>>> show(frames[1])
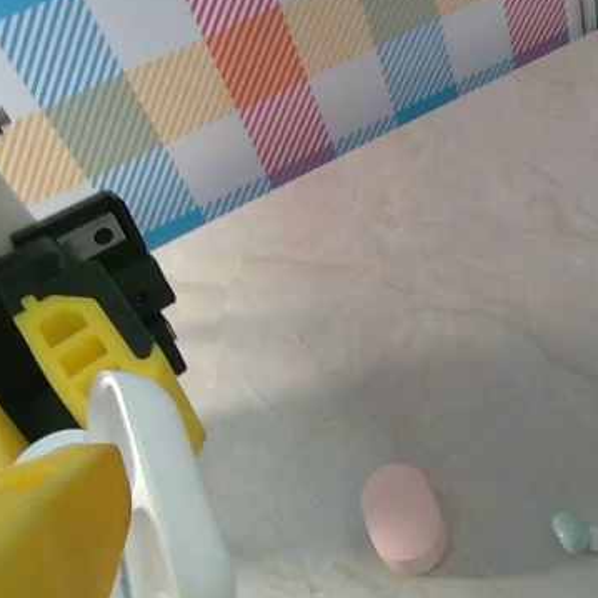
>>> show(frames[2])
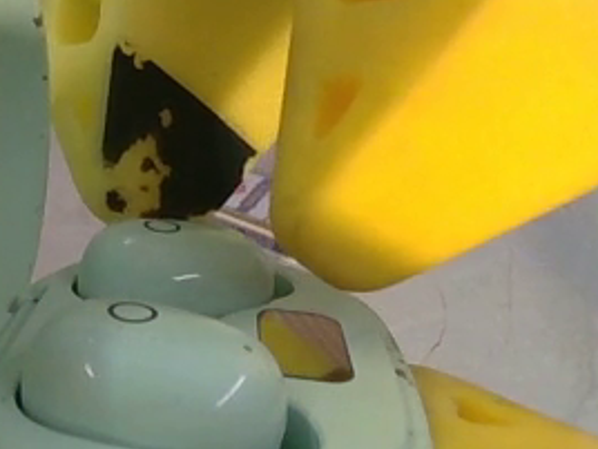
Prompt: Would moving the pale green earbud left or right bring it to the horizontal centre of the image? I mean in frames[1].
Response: left

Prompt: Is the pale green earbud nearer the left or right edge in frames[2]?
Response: left

